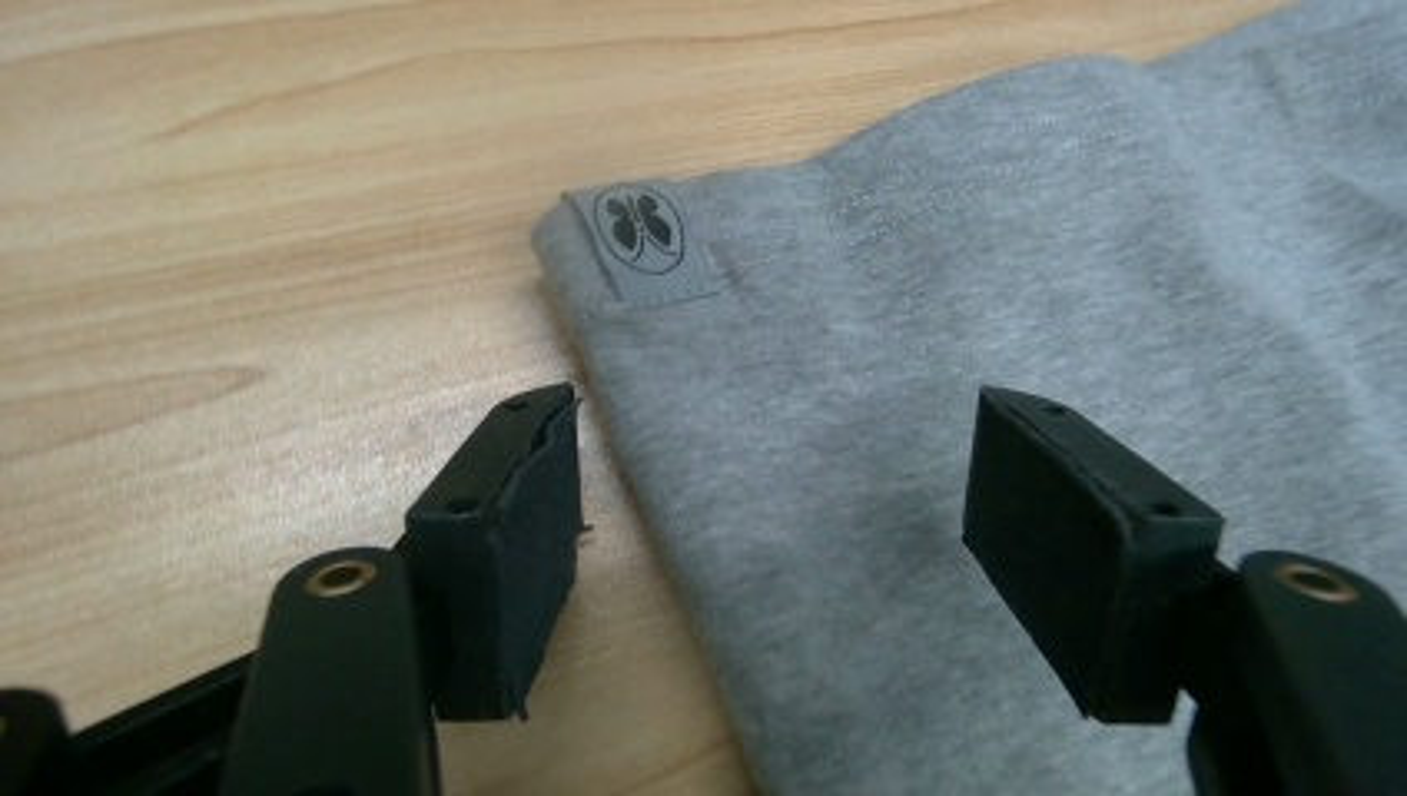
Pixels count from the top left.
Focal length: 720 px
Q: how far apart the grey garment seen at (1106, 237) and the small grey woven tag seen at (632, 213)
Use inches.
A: Around 3.7 in.
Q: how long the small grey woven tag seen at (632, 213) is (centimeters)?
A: Around 2.2 cm.
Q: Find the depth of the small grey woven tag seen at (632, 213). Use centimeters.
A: Around 11.8 cm.
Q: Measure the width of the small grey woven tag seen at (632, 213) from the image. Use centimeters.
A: Around 1.5 cm.
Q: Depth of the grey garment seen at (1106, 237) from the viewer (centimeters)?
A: Around 14.2 cm.
